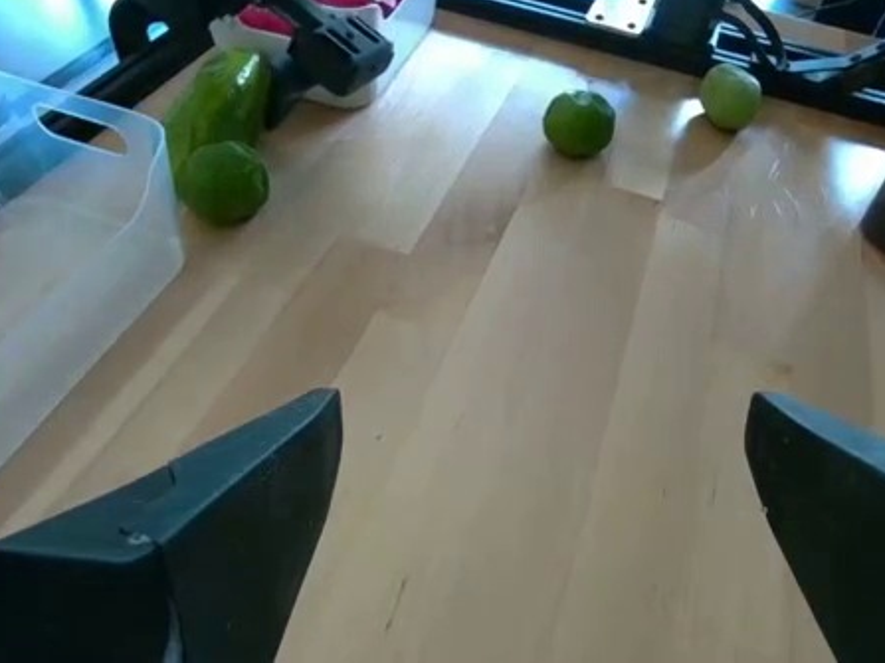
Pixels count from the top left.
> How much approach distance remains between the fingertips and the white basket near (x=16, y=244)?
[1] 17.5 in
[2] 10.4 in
[2] 10.4 in
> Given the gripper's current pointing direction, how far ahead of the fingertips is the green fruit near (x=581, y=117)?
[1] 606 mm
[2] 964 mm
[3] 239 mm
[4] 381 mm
[4] 381 mm
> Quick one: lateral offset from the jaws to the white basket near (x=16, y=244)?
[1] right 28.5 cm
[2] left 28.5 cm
[2] left 28.5 cm
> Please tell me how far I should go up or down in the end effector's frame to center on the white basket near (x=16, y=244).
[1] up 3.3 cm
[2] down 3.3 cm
[2] down 3.3 cm
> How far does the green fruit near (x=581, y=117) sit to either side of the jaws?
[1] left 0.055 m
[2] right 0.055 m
[2] right 0.055 m
